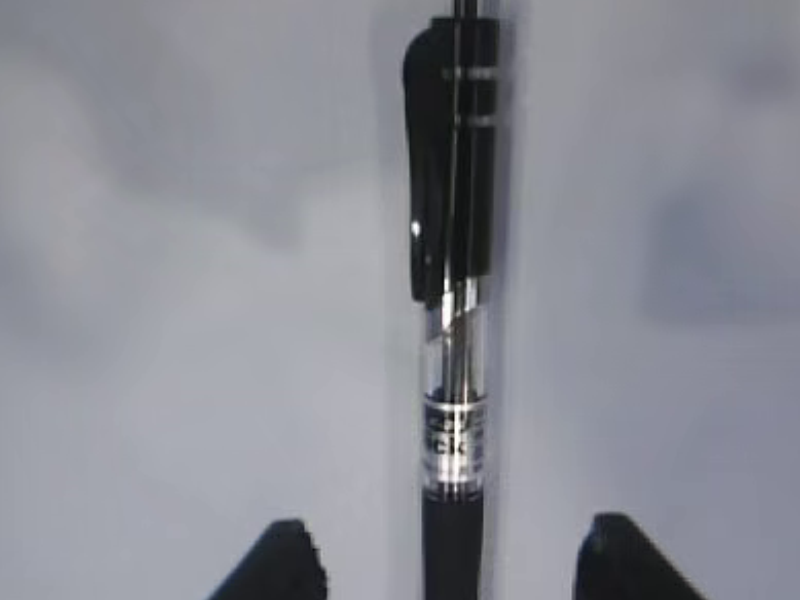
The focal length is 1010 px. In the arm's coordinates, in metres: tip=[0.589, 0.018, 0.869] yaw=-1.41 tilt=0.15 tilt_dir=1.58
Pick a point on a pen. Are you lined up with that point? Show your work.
Pen: pixel (453, 418)
Going straight down, the gripper lands at: (488, 329)
Error right in the picture ~ -0.006 m
Error up in the picture ~ -0.015 m
Picture right, in the arm's axes = (cos(yaw), sin(yaw)) = (cos(-1.41), sin(-1.41)) = (0.160, -0.987)
Picture up, in the arm's axes = (-sin(yaw), cos(yaw)) = (0.987, 0.160)
Move = error right * picture right + error up * picture up = -0.006 * (0.160, -0.987) + (-0.015) * (0.987, 0.160) = (-0.016, 0.004) m
Target = tip + move = (0.589, 0.018) + (-0.016, 0.004) = (0.573, 0.022) m
Length of the move = sqrt((-0.016)**2 + 0.004**2) = 0.016 m
Lined up (within 0.02 m)? 0.016 < 0.02, so yes
